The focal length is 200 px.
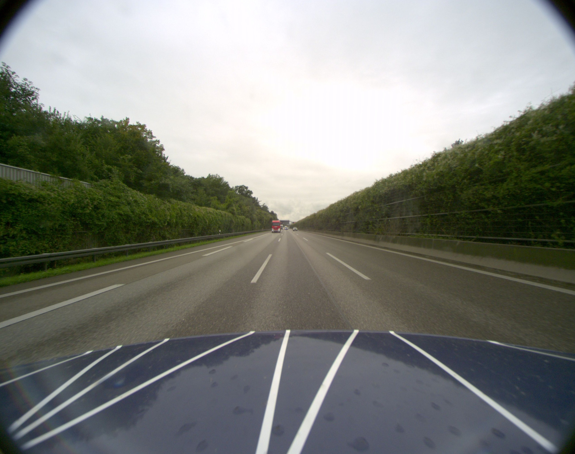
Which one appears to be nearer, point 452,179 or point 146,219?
point 452,179

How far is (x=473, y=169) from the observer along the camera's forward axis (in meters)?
7.32

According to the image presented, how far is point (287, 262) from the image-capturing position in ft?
32.2

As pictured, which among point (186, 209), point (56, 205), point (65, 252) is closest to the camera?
point (56, 205)

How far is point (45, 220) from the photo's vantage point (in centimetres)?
884

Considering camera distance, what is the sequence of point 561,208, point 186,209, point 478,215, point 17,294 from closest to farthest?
point 561,208 → point 17,294 → point 478,215 → point 186,209

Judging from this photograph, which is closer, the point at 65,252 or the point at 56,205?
the point at 56,205

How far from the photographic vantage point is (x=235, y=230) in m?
42.4

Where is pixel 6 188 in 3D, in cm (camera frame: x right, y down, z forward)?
(-1050, -150, 753)

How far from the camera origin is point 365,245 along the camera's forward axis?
1627cm

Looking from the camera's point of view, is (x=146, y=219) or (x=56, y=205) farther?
(x=146, y=219)

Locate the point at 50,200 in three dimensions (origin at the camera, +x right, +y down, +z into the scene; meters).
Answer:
(-10.52, -1.27, 8.93)

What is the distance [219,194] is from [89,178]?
50.1 m

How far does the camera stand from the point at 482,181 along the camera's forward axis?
730cm

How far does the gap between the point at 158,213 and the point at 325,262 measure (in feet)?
46.4

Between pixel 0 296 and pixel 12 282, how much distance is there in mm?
2329

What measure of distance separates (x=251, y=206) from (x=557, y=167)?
195 feet

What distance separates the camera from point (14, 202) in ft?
25.7

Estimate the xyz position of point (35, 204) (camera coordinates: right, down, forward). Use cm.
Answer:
(-1059, -102, 845)

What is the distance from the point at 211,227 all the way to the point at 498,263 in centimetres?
2799

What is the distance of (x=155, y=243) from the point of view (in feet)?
54.3

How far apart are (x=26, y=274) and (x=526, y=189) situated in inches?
721

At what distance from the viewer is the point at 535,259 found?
522 cm
